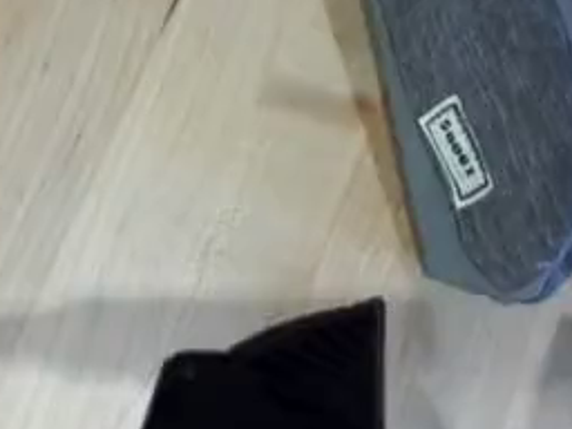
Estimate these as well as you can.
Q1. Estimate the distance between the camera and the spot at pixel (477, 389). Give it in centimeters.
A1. 31.3

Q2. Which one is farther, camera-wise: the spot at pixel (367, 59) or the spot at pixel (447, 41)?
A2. spot at pixel (367, 59)

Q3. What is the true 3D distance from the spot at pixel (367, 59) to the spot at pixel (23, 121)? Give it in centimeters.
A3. 13.7

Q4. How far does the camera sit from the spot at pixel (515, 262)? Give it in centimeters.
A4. 28.4

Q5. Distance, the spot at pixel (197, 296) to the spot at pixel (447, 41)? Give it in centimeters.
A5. 13.2

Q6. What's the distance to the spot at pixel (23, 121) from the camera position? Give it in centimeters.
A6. 32.6

